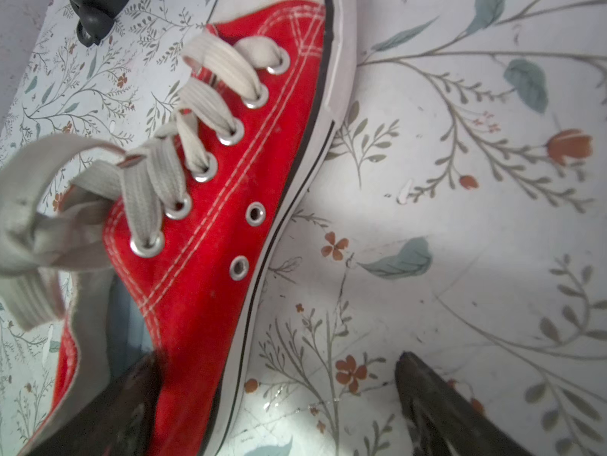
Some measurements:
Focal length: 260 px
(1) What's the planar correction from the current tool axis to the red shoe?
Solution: 0.030 metres to the left, 0.038 metres up
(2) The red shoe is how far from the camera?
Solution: about 0.084 metres
